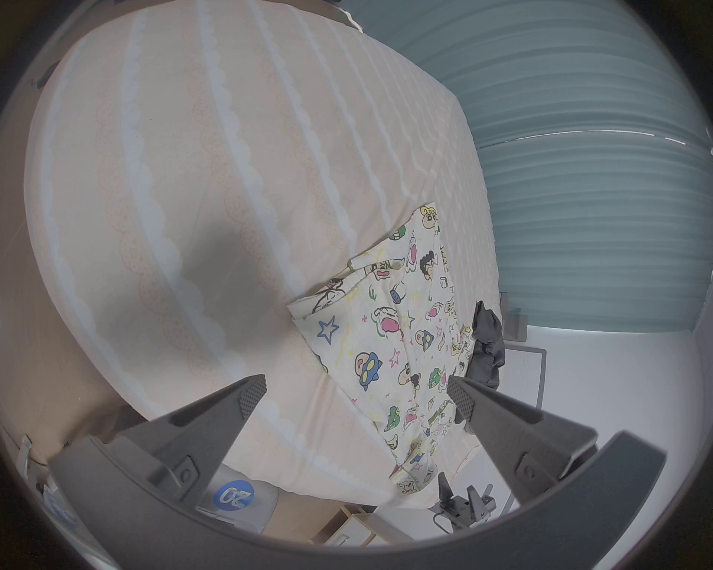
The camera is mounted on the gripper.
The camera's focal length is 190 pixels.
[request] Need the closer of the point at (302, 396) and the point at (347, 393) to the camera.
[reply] the point at (302, 396)
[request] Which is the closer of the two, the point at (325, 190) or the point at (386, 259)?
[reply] the point at (325, 190)
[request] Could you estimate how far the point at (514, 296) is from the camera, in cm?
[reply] 154.0cm
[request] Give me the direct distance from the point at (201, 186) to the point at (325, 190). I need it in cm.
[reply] 11.3cm
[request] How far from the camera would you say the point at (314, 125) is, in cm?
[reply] 16.8cm
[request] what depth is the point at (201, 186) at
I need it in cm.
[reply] 10.5cm
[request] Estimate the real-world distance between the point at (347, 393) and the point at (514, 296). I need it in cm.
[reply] 204.6cm
